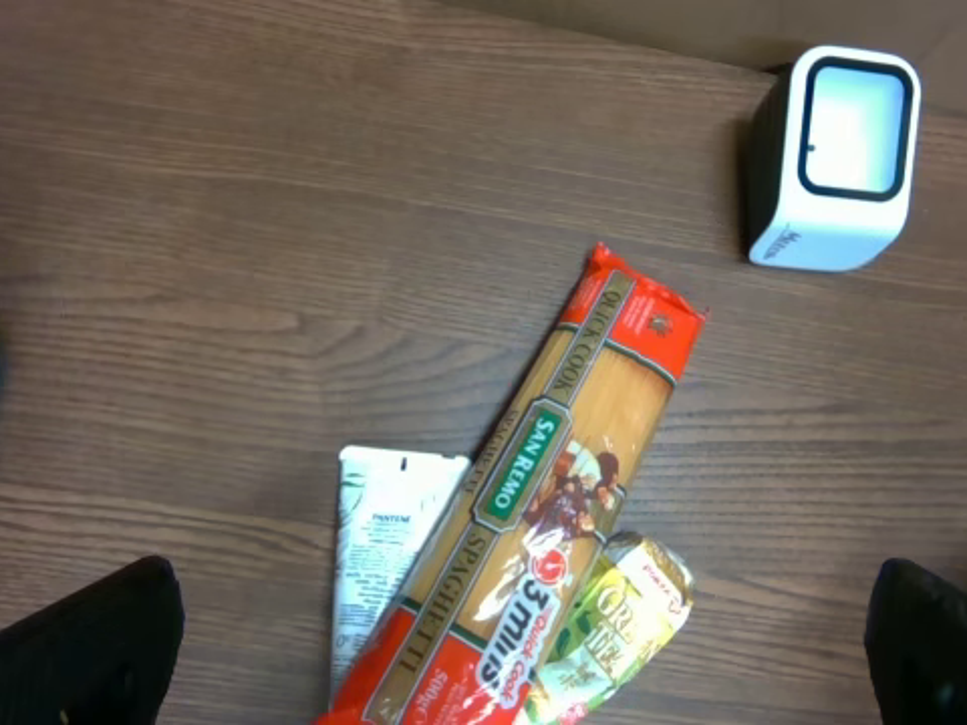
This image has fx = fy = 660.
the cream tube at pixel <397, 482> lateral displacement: Left 67 millimetres
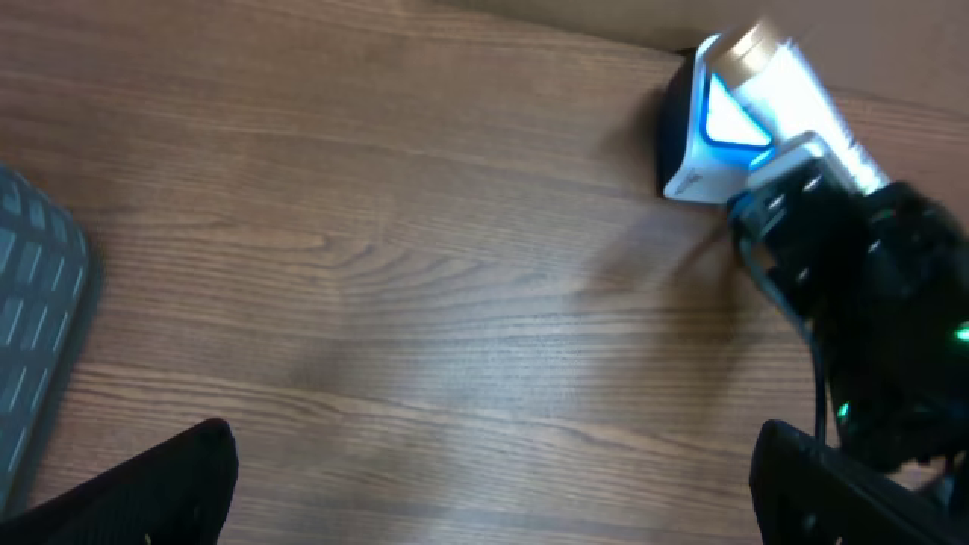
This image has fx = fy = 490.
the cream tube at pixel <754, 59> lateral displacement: Right 174 millimetres
